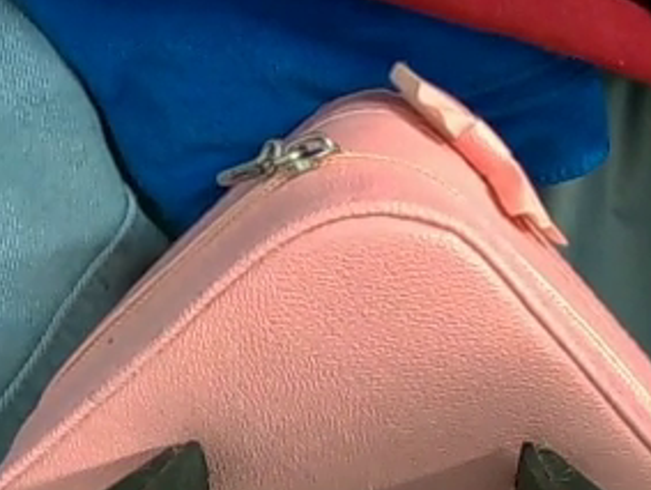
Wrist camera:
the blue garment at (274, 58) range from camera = 23.8 cm
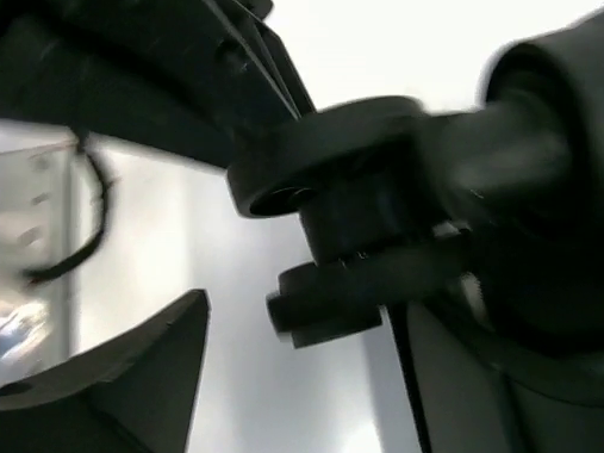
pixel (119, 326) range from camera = 30.4 cm
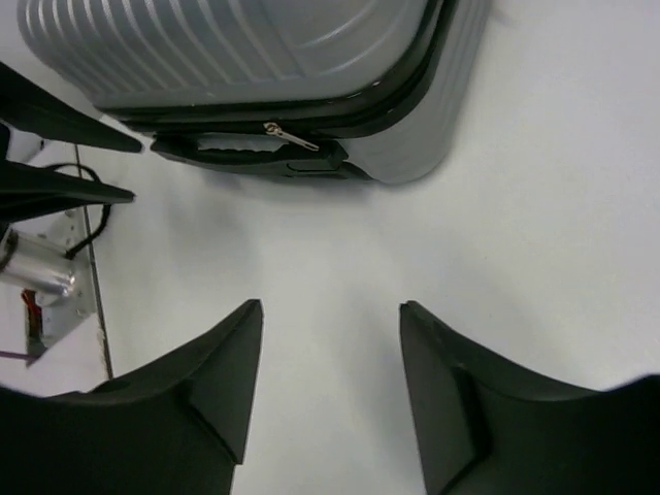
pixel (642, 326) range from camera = 24.8 cm
